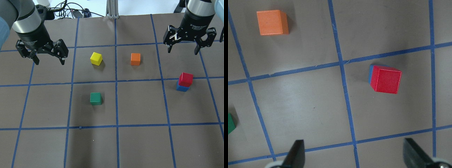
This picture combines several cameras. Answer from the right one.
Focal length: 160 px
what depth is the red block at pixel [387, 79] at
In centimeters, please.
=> 33.3
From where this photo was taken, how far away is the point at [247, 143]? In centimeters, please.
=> 47.1
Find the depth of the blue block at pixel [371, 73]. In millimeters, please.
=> 400
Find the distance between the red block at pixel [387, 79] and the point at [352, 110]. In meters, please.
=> 0.157
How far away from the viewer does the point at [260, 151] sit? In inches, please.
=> 18.9
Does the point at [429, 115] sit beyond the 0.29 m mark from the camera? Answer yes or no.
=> Yes
